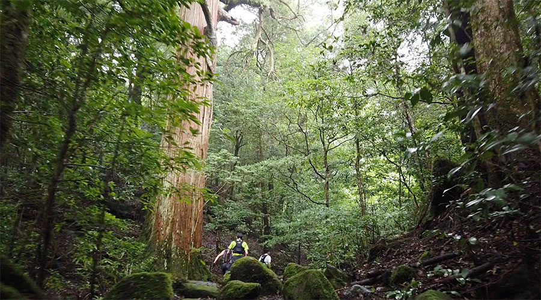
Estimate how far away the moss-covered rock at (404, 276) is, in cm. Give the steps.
Edge pixels: (389, 279), (415, 271)
True span ≈ 38.4 cm
Span in pixels = √((415 - 389)² + (279 - 271)²) = 27 px
Focal length ≈ 280 px
Depth = focal length × true span / span in pixels = 280 × 38.4 / 27 = 398.2 cm
